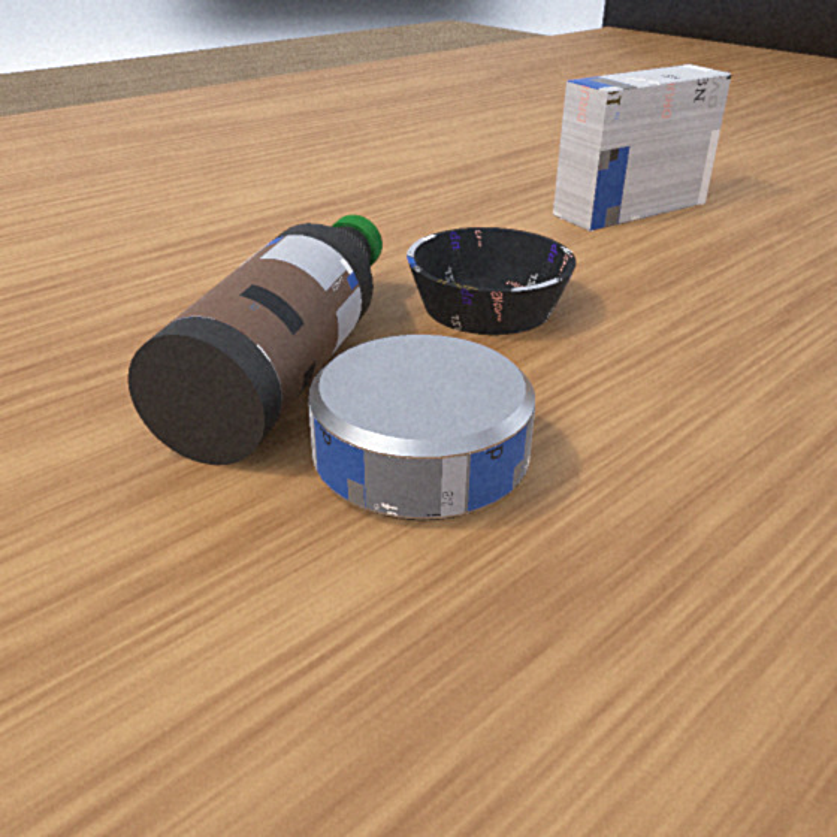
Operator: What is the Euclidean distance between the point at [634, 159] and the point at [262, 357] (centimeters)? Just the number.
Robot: 34
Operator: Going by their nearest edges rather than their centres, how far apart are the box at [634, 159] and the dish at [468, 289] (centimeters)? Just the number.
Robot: 9
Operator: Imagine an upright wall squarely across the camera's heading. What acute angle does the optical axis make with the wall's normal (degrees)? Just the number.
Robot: 33
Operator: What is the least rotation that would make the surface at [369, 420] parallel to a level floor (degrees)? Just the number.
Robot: 0
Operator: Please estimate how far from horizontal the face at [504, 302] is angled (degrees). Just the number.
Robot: 72
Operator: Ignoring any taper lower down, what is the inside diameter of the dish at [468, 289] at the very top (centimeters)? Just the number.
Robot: 8
